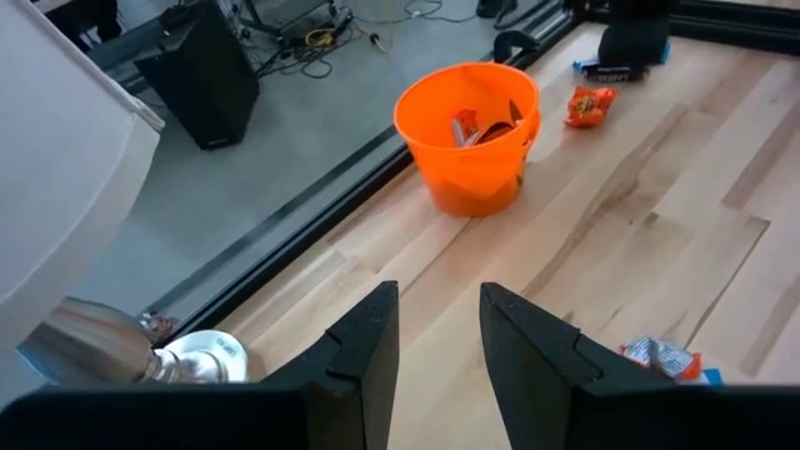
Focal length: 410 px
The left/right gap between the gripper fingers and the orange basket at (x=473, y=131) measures 6.9 cm to the right.
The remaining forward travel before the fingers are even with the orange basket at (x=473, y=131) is 38.1 cm.
